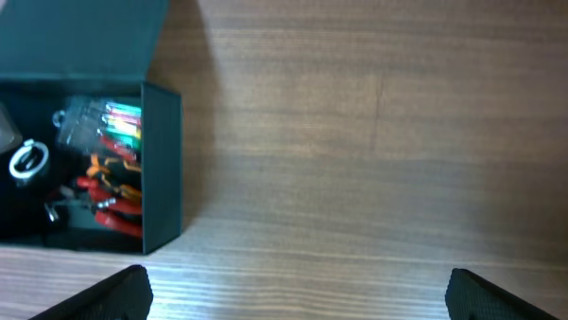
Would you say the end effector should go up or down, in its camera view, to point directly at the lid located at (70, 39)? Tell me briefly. Up, in the camera frame.
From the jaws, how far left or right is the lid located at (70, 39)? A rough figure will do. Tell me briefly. Around 10in to the left.
